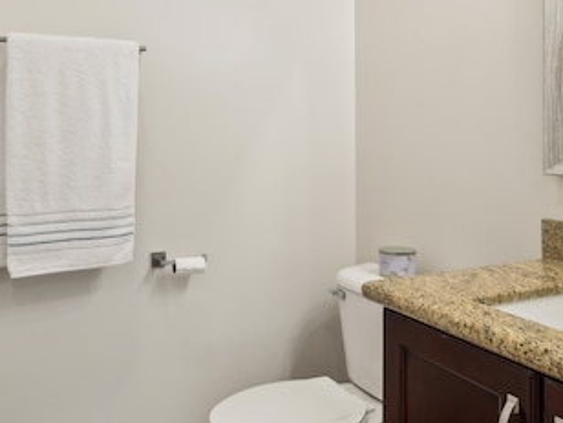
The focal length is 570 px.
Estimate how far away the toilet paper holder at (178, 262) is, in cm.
185.7
